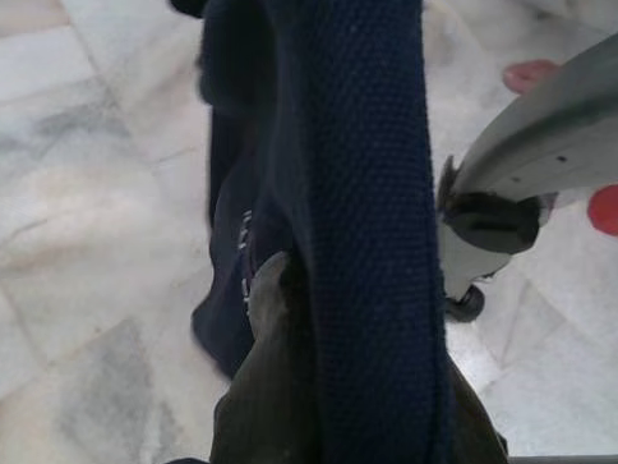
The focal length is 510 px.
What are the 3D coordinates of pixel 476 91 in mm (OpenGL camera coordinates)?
(311, 259, -965)

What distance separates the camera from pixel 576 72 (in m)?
0.334

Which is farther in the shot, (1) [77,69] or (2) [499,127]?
(1) [77,69]

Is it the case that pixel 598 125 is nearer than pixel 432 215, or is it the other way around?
pixel 432 215

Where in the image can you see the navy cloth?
(358,208)

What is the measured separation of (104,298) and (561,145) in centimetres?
64.3

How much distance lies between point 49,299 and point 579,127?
0.712m

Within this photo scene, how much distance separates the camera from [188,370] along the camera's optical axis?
73.2 cm

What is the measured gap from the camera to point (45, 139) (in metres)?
0.821

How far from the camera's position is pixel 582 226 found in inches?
35.66

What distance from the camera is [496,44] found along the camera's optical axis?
3.286ft

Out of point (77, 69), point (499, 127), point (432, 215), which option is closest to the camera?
point (432, 215)

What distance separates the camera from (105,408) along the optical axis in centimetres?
70.2

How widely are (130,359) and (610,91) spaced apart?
663 mm

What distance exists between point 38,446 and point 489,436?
0.777 m

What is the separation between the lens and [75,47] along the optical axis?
87.8cm

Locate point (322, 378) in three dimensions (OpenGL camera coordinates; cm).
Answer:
(0.2, -1.7, -5.9)

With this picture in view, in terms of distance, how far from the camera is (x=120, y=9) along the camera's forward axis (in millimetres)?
909
